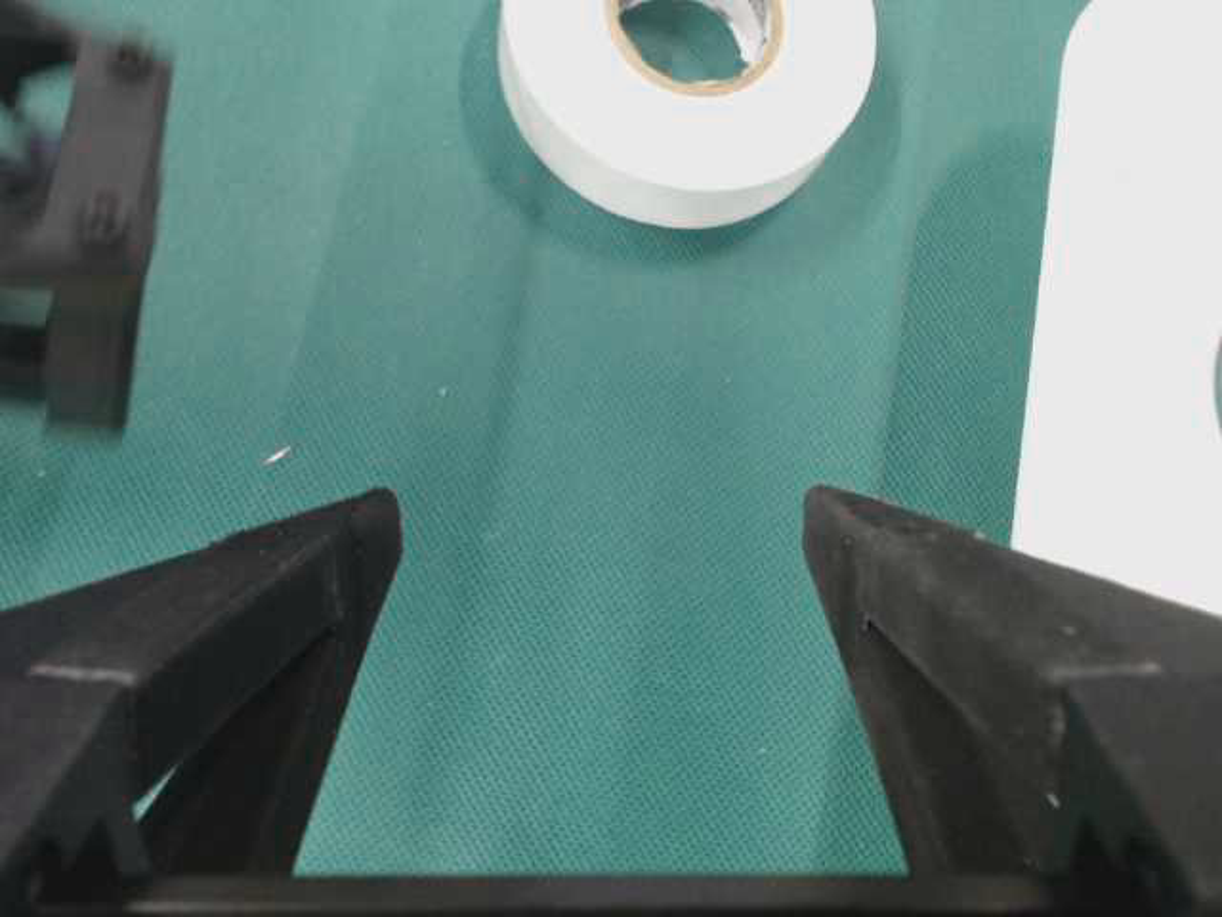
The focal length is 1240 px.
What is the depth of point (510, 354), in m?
0.246
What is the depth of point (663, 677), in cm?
23.6
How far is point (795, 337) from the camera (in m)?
0.256
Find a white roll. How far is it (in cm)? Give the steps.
Pixel: (663, 151)
Opposite edges: (514, 114), (854, 114)
Apparent size = 854 - 514 = 340 px
True size ~ 6.8 cm
Distance = focal length * true size / apparent size = 1240 * 6.8 / 340 = 24.8 cm
